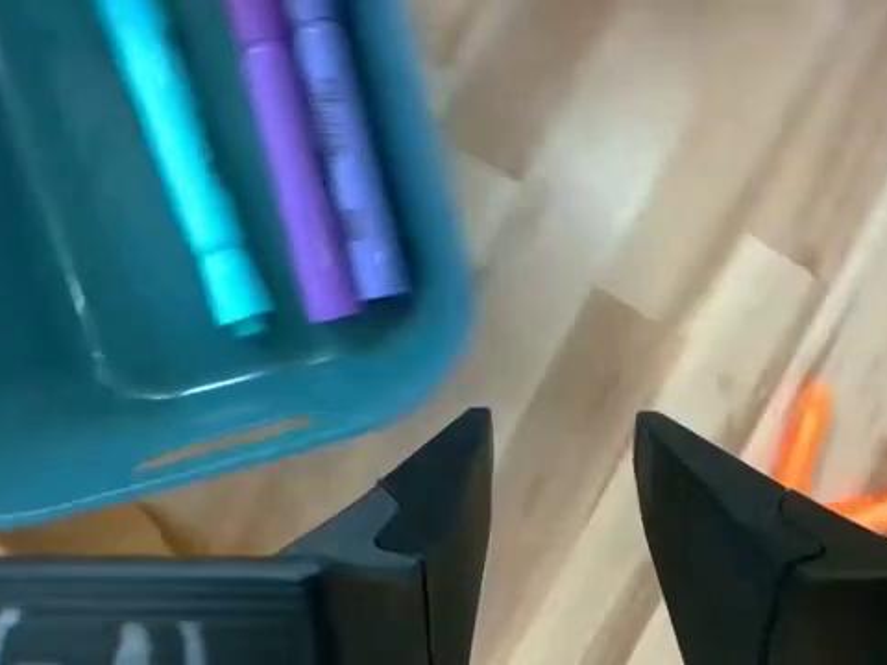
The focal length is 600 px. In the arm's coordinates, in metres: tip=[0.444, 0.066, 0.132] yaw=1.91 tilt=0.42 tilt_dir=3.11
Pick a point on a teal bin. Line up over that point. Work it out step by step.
Teal bin: at (148, 399)
Where the gripper would land: (498, 401)
Error right in the image ≈ -0.118 m
Error up in the image ≈ 0.002 m
Image right, in the arm's axes = (cos(yaw), sin(yaw)) = (cos(1.91), sin(1.91)) = (-0.333, 0.943)
Image up, in the arm's axes = (-sin(yaw), cos(yaw)) = (-0.943, -0.333)
Move = error right * image right + error up * image up = -0.118 * (-0.333, 0.943) + 0.002 * (-0.943, -0.333) = (0.037, -0.112) m
Target = tip + move = (0.444, 0.066) + (0.037, -0.112) = (0.481, -0.046) m
Distance to move = sqrt(0.037^2 + (-0.112)^2) = 0.118 m
Lined up to begin with (within 0.02 m)? 0.118 >= 0.02, so no
